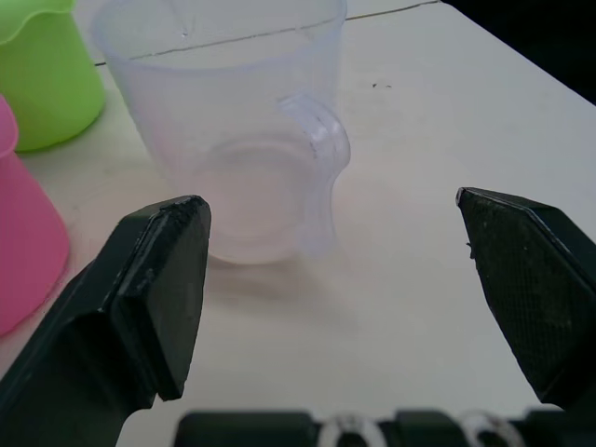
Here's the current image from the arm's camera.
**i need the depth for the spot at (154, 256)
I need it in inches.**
2.5 inches

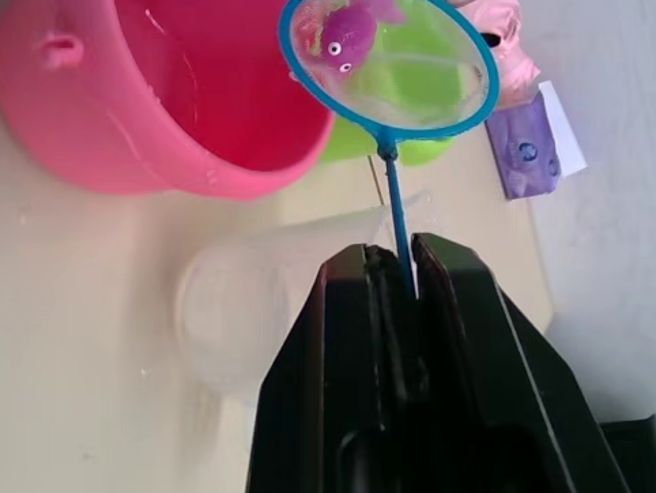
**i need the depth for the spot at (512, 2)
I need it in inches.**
23.3 inches

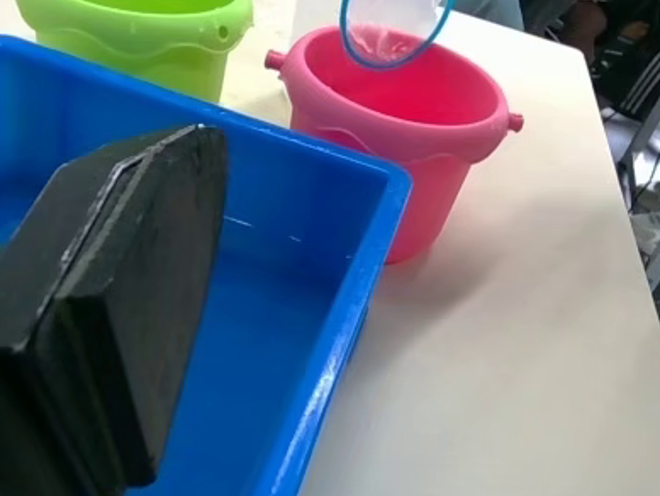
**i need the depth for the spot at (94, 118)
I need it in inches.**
11.9 inches

